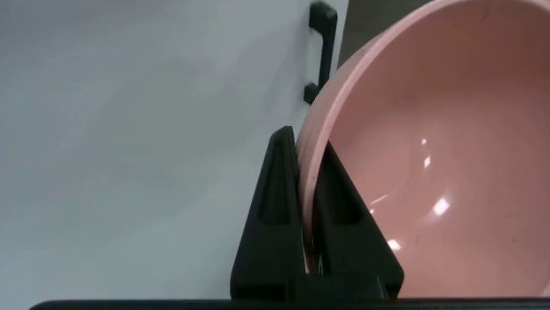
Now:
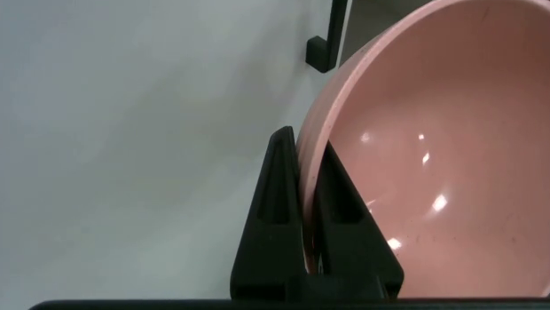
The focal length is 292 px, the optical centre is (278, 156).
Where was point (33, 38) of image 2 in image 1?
[143, 114]
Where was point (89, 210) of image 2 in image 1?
[148, 220]
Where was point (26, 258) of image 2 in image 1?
[103, 253]
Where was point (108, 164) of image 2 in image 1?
[167, 188]
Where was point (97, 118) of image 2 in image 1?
[166, 158]
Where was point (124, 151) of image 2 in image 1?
[178, 179]
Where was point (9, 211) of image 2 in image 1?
[103, 219]
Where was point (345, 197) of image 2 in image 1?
on the gripper
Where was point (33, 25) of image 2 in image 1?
[145, 107]
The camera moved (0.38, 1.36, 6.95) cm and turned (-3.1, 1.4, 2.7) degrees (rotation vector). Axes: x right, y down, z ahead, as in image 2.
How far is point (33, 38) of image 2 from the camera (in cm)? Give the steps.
Same point in image 1: (143, 114)
Lens distortion: small
Without the rotation = (143, 114) rotated by (3.1, -1.4, -2.7) degrees = (131, 104)
Parallax in x = 131 - 33 = 98 px
Pixels from centre = 131 - 278 = -147 px
Depth = (focal length × move right - pixels from centre × move ahead) / parallax = (292 × 0.38 - (-147) × 6.95) / 98 = (110.96 - (-1021.65)) / 98 = 1132.61 / 98 = 11.6 cm
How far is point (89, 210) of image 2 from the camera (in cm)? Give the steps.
Same point in image 1: (148, 220)
Lens distortion: small
Without the rotation = (148, 220) rotated by (3.1, -1.4, -2.7) degrees = (144, 210)
Parallax in x = 144 - 89 = 55 px
Pixels from centre = 144 - 278 = -134 px
Depth = (focal length × move right - pixels from centre × move ahead) / parallax = (292 × 0.38 - (-134) × 6.95) / 55 = (110.96 - (-931.3)) / 55 = 1042.26 / 55 = 19.0 cm
